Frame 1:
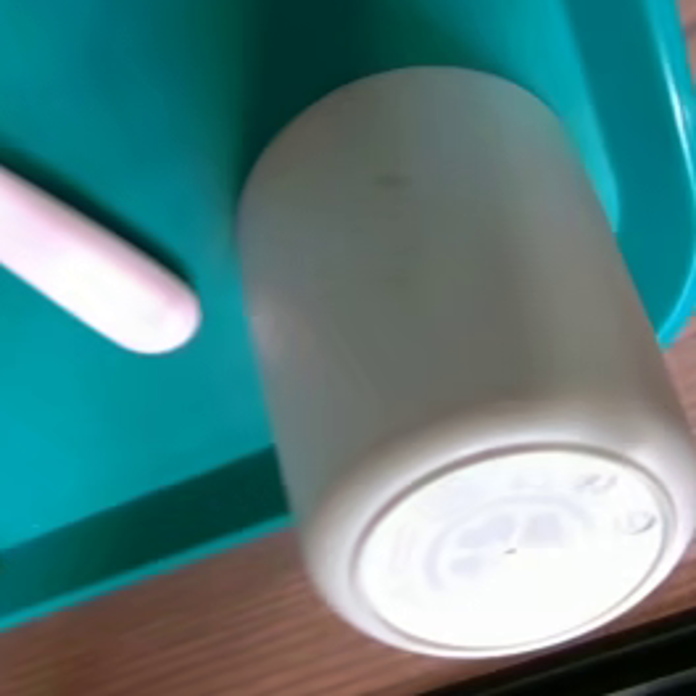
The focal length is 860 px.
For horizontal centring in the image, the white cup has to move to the left.
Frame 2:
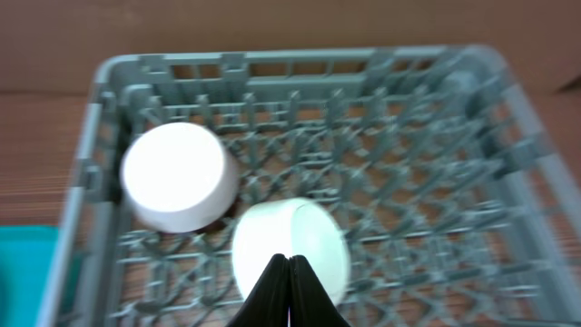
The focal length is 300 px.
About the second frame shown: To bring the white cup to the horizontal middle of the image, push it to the right.
